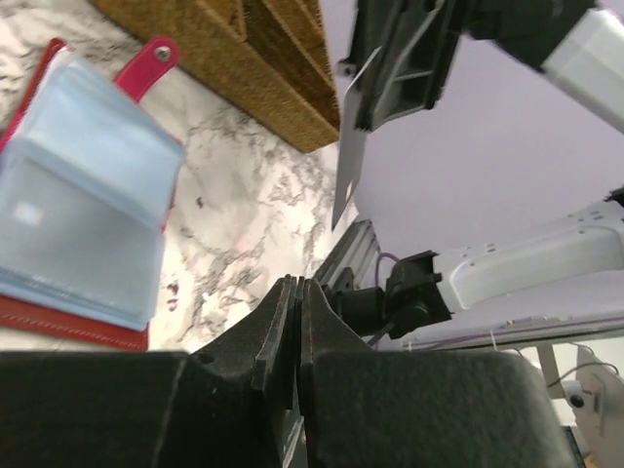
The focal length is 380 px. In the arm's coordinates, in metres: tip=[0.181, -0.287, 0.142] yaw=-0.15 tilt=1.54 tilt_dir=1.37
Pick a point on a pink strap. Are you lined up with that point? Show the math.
Pink strap: pixel (159, 56)
Spot straight below the gripper: (92, 338)
Error right in the image ≈ -0.043 m (measured in the arm's xy plane; from this camera angle, the point appears right of the landing spot)
Error up in the image ≈ 0.182 m
Image right, in the arm's axes = (cos(yaw), sin(yaw)) = (cos(-0.15), sin(-0.15)) = (0.989, -0.149)
Image up, in the arm's axes = (-sin(yaw), cos(yaw)) = (0.149, 0.989)
Move = error right × image right + error up × image up = -0.043 × (0.989, -0.149) + 0.182 × (0.149, 0.989) = (-0.015, 0.186) m
Target = tip + move = (0.181, -0.287) + (-0.015, 0.186) = (0.166, -0.101) m
Distance to move = √((-0.015)² + 0.186²) = 0.187 m
Lined up (within 0.02 m)? 0.187 ≥ 0.02, so no
